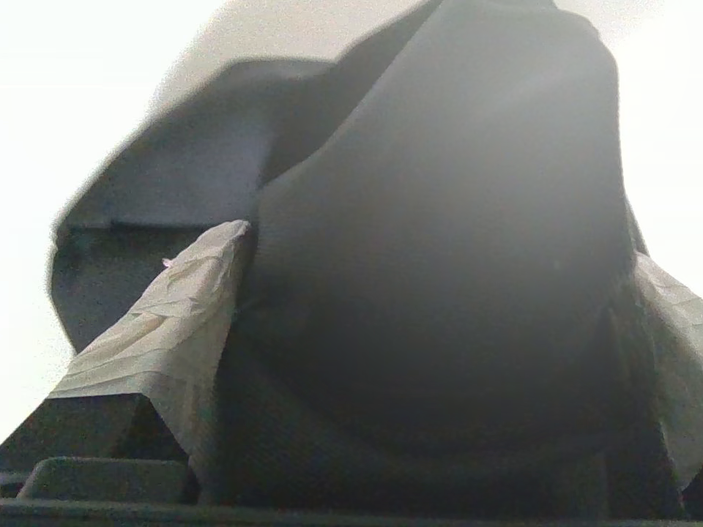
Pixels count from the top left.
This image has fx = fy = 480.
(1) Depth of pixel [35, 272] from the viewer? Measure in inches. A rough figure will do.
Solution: 10 inches
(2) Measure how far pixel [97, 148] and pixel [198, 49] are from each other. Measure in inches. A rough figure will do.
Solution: 3 inches
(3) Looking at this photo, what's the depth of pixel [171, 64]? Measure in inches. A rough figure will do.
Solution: 11 inches
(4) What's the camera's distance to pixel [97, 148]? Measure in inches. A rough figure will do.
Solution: 10 inches
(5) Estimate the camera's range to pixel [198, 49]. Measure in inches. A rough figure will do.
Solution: 11 inches
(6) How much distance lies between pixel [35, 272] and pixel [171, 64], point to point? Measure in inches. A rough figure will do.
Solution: 5 inches
